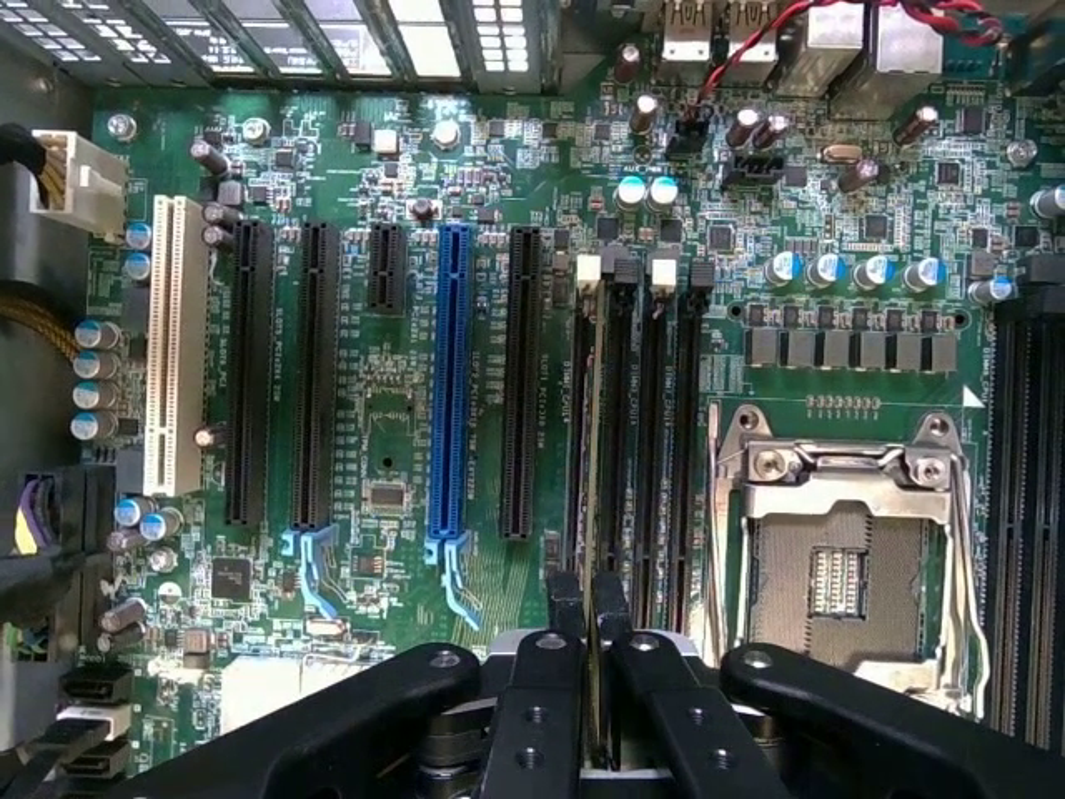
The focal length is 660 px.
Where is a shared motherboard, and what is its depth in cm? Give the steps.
Position in the image: (430, 353)
Edge pixels: (74, 429), (994, 371)
Size in pixels = √((994 − 74)² + (429 − 371)²) = 922 px
Real size ≈ 27.2 cm
Distance from the camera = focal length × real size ÷ size in pixels = 660 × 27.2 ÷ 922 = 19.5 cm
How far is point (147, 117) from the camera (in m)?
0.198
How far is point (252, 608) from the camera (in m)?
0.198
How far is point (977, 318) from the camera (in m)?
0.192
